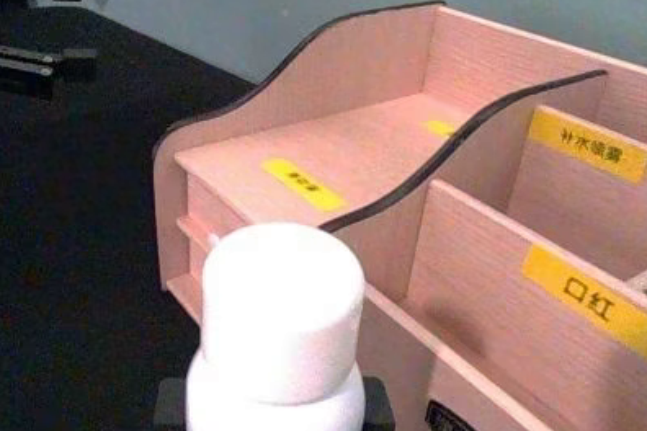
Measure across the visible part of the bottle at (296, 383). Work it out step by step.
Real span ≈ 3.8 cm
Opposite edges: (187, 383), (361, 383)
Apparent span = 361 - 187 = 174 px
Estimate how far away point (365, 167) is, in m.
0.313
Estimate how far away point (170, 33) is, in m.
0.740
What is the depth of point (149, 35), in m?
0.772
